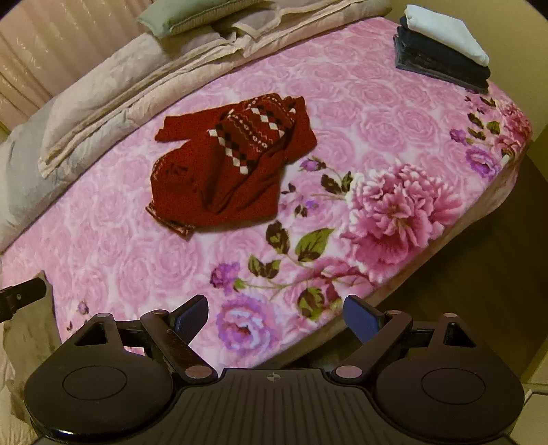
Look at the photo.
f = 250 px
Q: i need the depth for the surface at (235, 423)
A: 4.1 cm
Q: From where this photo was taken, how far away is the surface at (285, 342)?
A: 38.4 cm
Q: Estimate how far from the lens the surface at (313, 125) is.
A: 54.1 cm
Q: Distance from camera: which is greater, the surface at (286, 305) or the surface at (238, 51)?
A: the surface at (238, 51)
Q: What's the depth of the surface at (203, 345) in this frame?
A: 40.3 cm
Q: Would you say the surface at (403, 321) sits under 18 cm away from the camera?
A: yes
